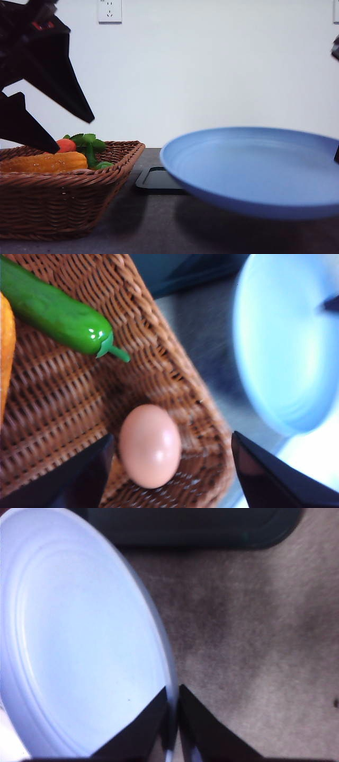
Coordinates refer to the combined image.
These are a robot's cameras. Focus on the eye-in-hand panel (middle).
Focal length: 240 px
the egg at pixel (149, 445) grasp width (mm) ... 45
